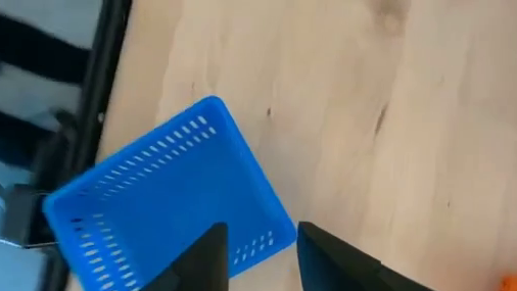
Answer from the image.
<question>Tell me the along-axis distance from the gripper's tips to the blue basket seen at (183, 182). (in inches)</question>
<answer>Around 6.7 in to go.</answer>
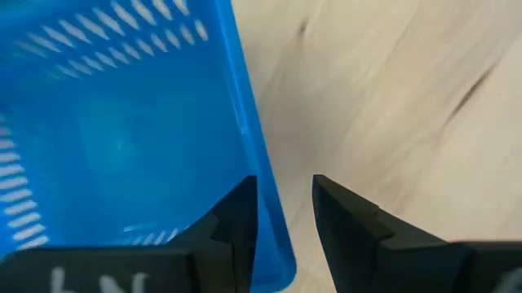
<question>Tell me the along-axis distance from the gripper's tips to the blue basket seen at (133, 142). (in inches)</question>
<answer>Around 1.7 in to go.</answer>
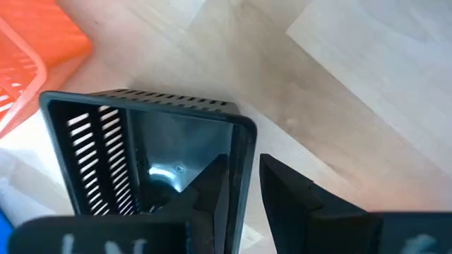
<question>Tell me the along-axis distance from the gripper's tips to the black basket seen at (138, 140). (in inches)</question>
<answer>Around 2.8 in to go.</answer>
